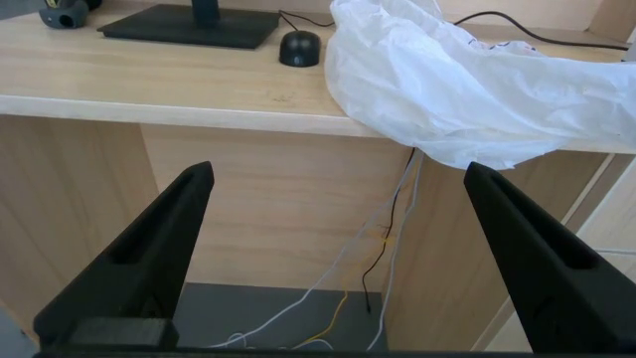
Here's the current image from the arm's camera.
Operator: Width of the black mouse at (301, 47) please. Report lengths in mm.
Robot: Approximately 49 mm.
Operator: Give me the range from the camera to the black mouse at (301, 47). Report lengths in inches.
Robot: I'd estimate 15.5 in.
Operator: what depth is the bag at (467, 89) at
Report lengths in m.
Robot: 0.224 m or so.
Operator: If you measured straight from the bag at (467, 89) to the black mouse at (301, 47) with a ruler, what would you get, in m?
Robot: 0.236 m
